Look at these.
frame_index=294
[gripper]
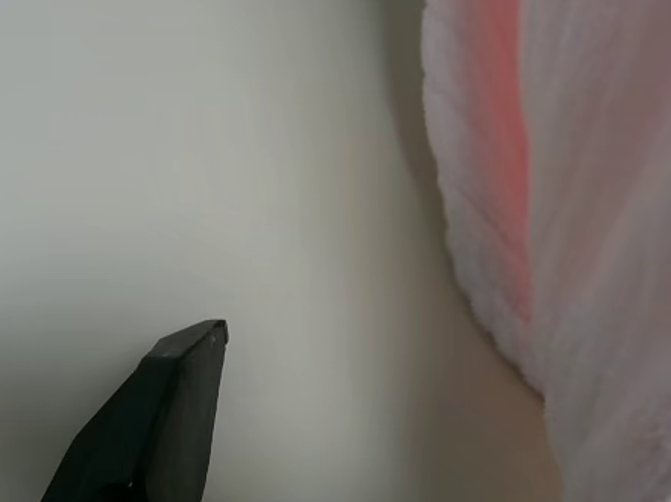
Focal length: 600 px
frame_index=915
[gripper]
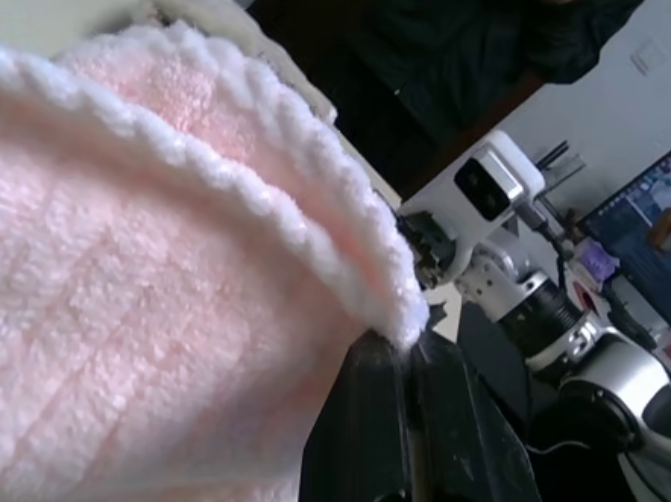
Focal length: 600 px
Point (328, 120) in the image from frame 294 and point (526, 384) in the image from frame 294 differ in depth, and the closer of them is point (526, 384) in the image from frame 294.
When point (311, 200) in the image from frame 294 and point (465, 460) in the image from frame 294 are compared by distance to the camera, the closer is point (465, 460) in the image from frame 294.
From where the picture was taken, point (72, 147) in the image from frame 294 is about 15.6 cm away.
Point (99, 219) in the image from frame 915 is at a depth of 12.0 cm.
